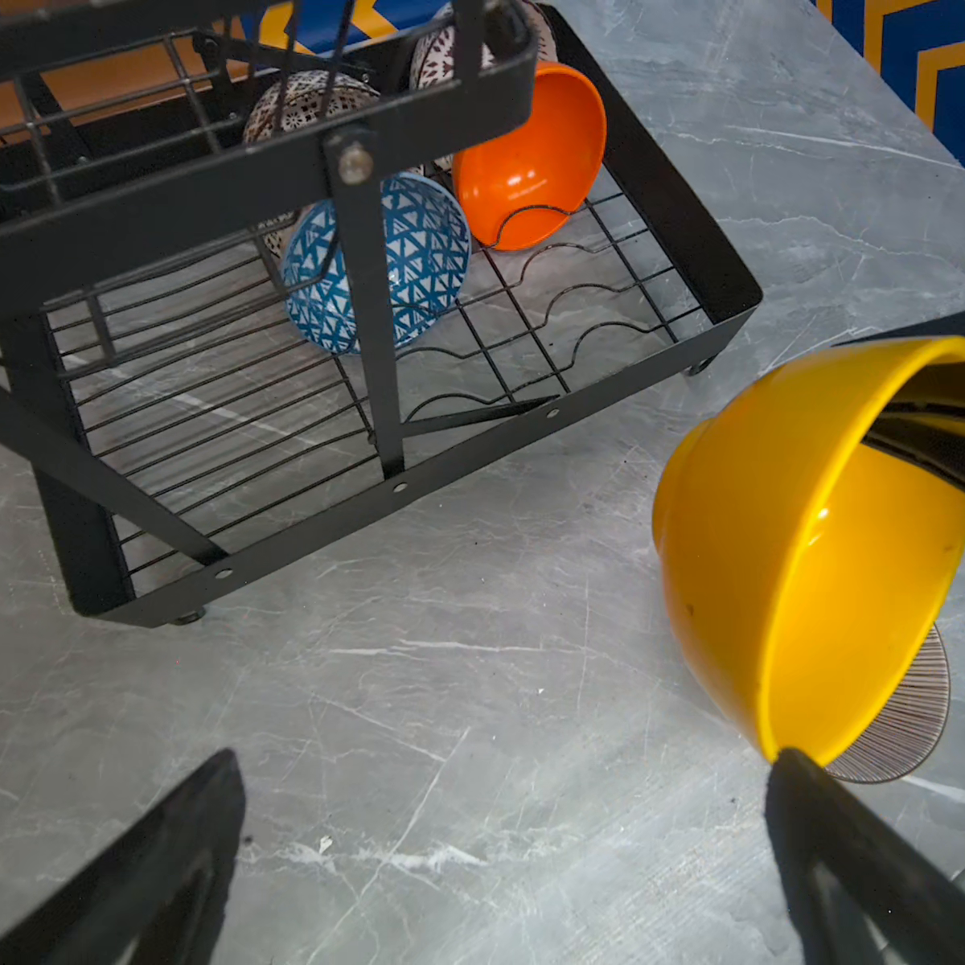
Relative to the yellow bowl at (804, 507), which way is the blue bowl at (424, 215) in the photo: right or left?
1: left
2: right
1
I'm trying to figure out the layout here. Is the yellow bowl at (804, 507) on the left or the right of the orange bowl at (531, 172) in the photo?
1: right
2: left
1
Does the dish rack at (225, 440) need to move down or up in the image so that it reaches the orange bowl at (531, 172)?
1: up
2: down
1
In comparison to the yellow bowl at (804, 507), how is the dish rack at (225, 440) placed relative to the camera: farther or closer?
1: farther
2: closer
1
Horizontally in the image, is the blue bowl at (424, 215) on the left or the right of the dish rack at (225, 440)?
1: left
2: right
2
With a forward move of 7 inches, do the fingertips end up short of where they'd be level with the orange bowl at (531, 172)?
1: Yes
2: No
1
